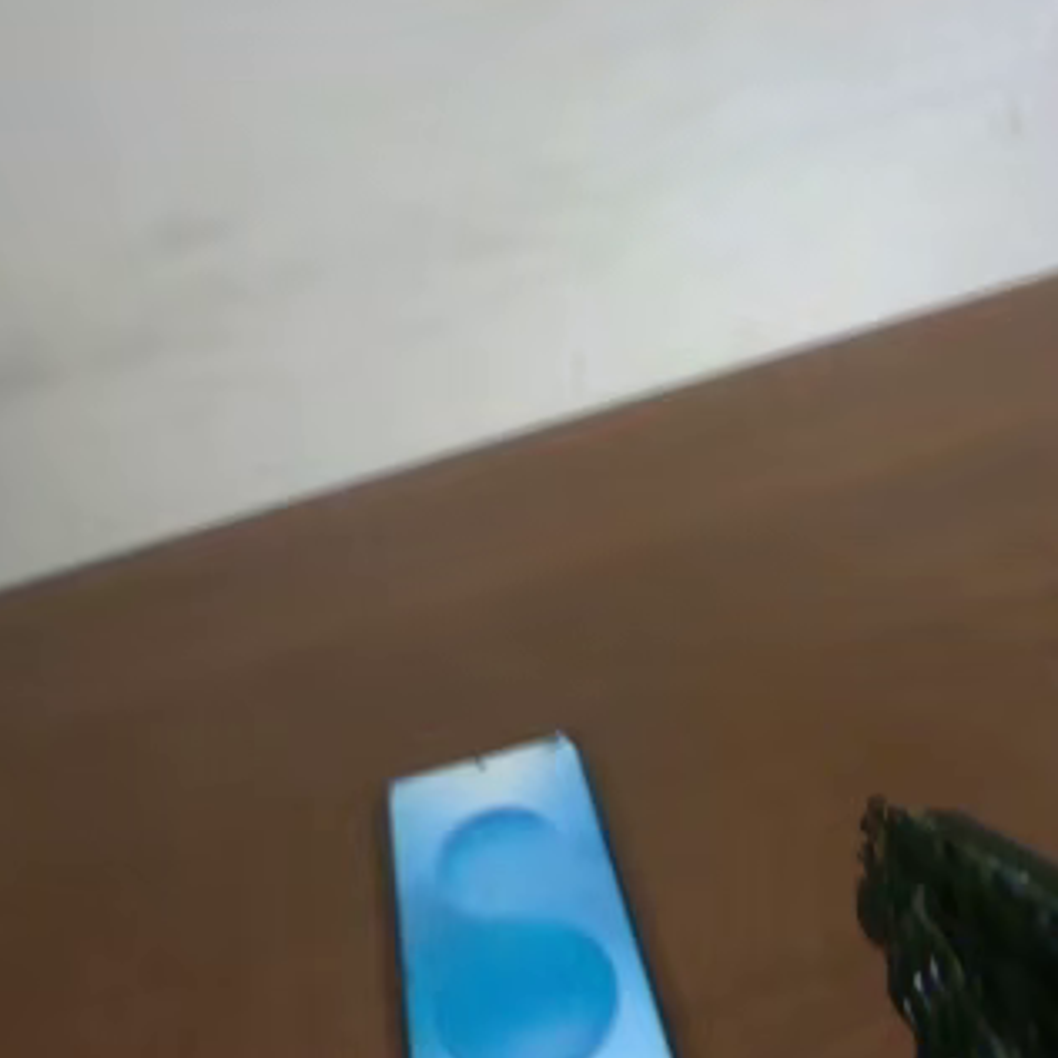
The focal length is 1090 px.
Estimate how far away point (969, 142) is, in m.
0.605
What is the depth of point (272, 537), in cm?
62.2
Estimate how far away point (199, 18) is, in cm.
53.7
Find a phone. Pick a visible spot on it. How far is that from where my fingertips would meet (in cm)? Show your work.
Where the fingertips would meet: pixel (386, 855), depth ~ 9.5 cm
Phone: pixel (523, 975), depth ~ 33.1 cm
Ahead = object depth - fingertip depth = 33.1 - 9.5 = 23.6 cm
Right of the fingertips ~ 4.0 cm
Down from the fingertips ~ 12.1 cm
Distance = sqrt(ahead**2 + right**2 + down**2) = sqrt(23.6**2 + 4.0**2 + 12.1**2) = 26.8 cm
